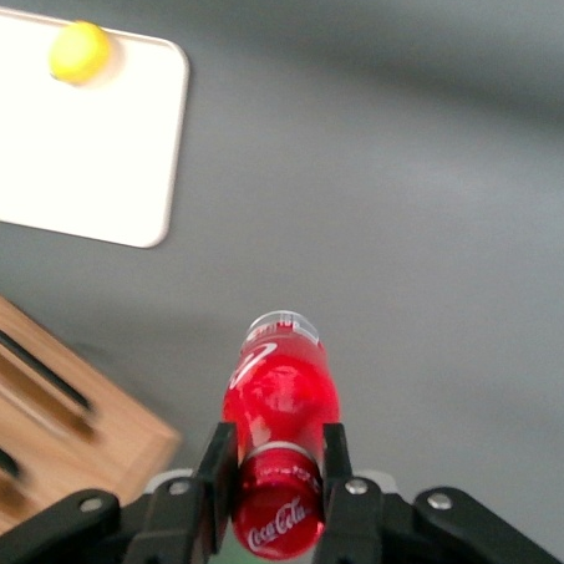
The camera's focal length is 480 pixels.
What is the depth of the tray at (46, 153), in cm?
60.8
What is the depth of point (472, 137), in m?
0.605
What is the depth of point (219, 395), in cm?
66.1
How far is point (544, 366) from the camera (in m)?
0.645
